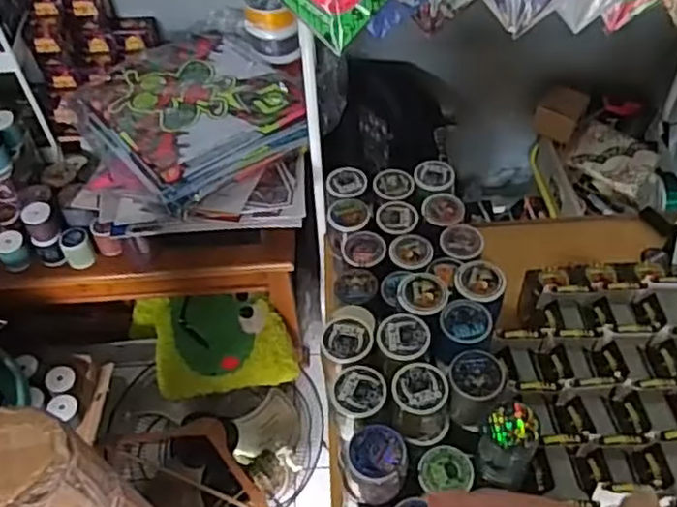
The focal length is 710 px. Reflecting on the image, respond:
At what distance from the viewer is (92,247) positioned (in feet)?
4.75

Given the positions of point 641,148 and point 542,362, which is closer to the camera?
point 542,362

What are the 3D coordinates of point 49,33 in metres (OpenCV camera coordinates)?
(-0.605, -0.463, 1.508)

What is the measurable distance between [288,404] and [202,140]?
672 millimetres

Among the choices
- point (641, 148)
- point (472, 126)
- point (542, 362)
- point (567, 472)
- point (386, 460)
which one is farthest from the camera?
point (472, 126)

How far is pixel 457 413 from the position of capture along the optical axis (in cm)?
71.9

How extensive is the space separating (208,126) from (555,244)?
2.343 feet

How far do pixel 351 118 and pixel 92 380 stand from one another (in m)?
0.77

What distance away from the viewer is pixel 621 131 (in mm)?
1784

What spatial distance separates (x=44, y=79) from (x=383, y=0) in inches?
32.12

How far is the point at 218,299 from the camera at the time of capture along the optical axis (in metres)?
1.53

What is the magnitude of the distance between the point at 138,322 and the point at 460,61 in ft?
3.30

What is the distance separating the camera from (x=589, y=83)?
5.731ft

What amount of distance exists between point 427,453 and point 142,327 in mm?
1057

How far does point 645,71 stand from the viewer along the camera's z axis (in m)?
1.68

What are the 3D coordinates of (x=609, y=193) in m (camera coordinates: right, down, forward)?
(0.660, -0.147, 1.693)

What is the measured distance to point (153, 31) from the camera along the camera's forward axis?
1.60m

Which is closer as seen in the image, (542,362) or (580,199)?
(542,362)

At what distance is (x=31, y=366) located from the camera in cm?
143.3

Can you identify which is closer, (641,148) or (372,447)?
(372,447)

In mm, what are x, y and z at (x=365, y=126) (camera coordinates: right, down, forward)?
(61, -286, 1581)

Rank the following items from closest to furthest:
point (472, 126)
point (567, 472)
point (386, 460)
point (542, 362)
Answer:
1. point (386, 460)
2. point (567, 472)
3. point (542, 362)
4. point (472, 126)

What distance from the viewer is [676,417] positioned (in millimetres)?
753
